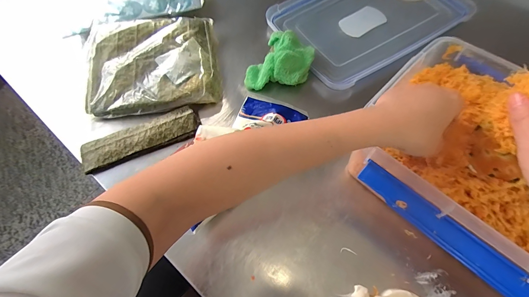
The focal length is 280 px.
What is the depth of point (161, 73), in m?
0.496
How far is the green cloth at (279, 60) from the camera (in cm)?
49.5
